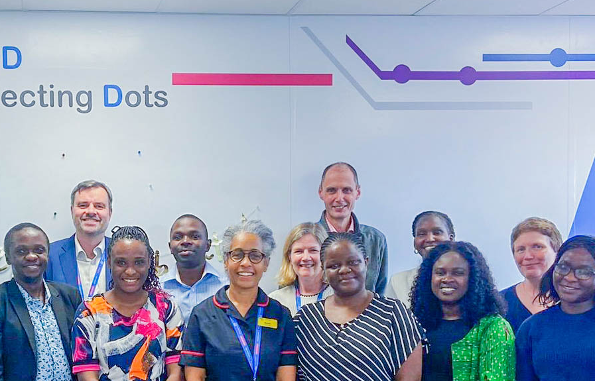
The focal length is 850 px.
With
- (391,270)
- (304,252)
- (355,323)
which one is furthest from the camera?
(391,270)

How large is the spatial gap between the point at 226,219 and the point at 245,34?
3.42ft

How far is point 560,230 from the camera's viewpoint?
525cm

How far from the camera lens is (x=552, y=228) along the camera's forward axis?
177 inches

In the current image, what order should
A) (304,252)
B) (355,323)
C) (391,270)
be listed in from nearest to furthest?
1. (355,323)
2. (304,252)
3. (391,270)

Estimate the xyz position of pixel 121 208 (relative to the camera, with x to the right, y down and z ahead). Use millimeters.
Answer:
(-972, 96, 4608)

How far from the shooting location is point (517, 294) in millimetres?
4418

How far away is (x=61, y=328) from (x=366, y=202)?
2.07 m

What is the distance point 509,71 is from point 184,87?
1.93 meters

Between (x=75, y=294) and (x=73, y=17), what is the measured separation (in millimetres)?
1683

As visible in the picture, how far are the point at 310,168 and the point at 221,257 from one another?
0.71 metres

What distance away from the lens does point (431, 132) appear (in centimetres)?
510

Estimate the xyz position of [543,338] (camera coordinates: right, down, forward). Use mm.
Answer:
(956, 587, 3452)

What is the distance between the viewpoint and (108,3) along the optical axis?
14.7 feet

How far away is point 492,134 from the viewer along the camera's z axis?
5.20 metres

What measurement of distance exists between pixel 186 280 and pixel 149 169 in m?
0.77

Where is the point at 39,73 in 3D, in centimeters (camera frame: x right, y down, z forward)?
(-140, -64, 451)

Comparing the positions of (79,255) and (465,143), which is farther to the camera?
(465,143)

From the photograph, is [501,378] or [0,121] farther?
[0,121]

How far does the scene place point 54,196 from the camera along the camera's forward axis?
4489 millimetres

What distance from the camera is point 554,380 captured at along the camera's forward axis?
3.38 m

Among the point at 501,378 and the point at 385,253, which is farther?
the point at 385,253

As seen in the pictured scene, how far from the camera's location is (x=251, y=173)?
478cm
